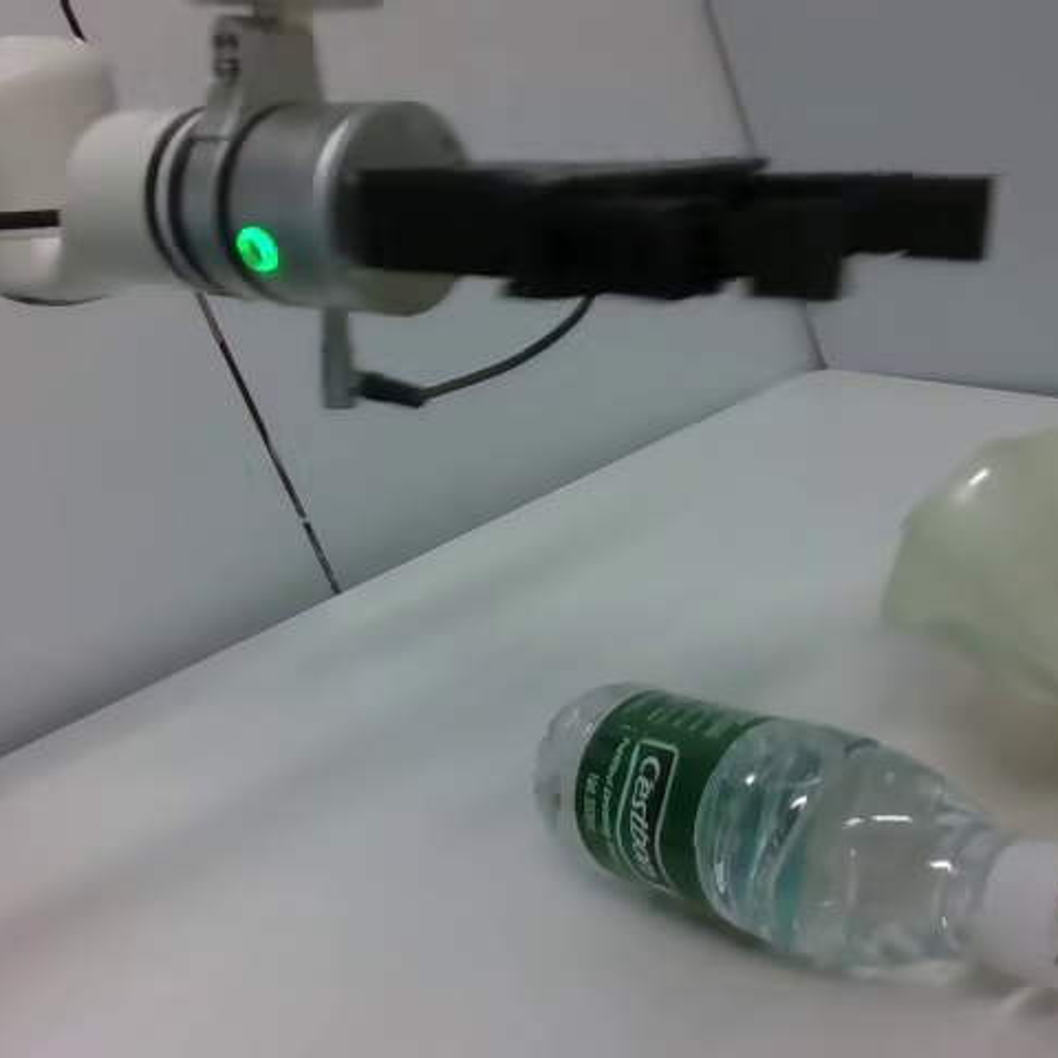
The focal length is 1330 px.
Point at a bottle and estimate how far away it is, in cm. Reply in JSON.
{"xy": [801, 832], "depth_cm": 33.9}
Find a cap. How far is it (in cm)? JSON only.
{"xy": [1045, 920], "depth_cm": 29.4}
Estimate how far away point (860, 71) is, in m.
0.71
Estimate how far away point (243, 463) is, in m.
0.81
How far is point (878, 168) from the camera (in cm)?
73.6
